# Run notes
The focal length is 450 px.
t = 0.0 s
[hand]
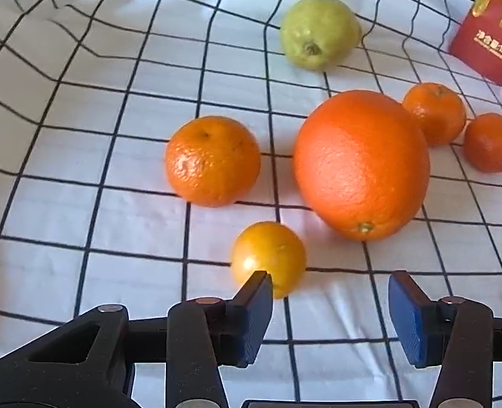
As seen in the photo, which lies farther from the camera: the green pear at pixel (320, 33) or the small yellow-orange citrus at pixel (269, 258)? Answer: I'd go with the green pear.
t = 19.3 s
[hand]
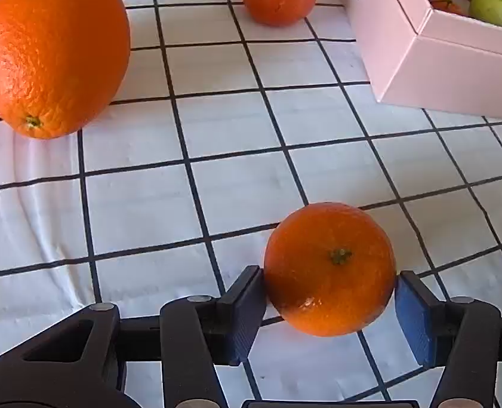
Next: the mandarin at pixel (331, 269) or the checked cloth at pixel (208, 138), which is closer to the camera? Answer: The mandarin is the nearer one.
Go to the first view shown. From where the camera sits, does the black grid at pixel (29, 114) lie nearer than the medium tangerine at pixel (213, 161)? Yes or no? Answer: no
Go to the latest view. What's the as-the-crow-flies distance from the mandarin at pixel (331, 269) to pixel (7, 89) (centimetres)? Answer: It comes to 13.3 cm.
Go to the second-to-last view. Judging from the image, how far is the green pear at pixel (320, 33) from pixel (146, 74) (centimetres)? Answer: It comes to 12.4 cm.
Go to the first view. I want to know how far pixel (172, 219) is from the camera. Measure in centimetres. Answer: It's about 22.4 cm away.
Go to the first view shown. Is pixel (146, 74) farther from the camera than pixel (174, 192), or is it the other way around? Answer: Pixel (146, 74) lies farther out.
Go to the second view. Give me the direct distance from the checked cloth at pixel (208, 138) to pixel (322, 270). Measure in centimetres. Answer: 10.2 cm
